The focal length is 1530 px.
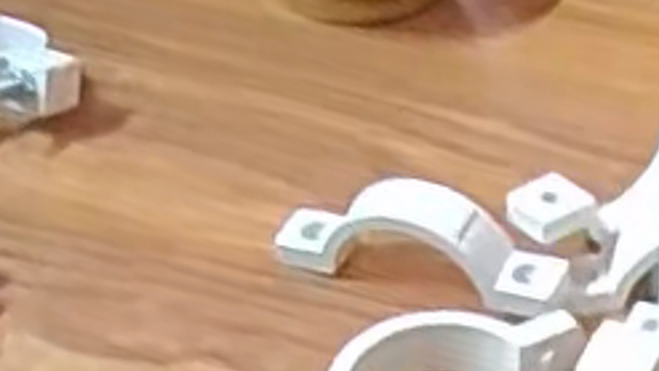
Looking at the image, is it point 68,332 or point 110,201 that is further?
point 110,201

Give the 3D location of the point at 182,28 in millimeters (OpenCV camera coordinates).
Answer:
(-57, -61, 605)

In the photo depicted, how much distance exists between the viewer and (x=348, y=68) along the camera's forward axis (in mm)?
574

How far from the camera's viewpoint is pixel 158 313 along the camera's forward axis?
0.46 metres

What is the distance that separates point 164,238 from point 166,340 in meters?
0.05

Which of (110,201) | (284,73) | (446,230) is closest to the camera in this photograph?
(446,230)

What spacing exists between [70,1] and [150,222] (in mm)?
163

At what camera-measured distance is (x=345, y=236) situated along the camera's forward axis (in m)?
0.47

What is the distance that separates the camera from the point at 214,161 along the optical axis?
20.38 inches

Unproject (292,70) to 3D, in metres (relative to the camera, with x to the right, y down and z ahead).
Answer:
(-0.014, -0.043, 0.572)

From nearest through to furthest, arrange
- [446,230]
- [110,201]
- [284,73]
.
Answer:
[446,230] < [110,201] < [284,73]

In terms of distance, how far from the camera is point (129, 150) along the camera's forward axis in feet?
1.73

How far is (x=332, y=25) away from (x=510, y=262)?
18.6cm

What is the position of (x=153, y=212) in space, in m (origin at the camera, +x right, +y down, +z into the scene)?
(-0.056, 0.009, 0.499)

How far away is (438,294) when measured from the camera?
46.1cm

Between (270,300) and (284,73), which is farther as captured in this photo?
(284,73)

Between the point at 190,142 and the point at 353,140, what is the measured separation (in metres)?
0.06

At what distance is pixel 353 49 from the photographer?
0.59 m

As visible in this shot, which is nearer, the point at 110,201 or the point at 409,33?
the point at 110,201

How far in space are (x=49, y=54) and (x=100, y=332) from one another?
126 millimetres

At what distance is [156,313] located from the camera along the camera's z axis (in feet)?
1.50

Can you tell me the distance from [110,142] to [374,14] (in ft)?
0.40

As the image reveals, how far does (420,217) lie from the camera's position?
442 mm
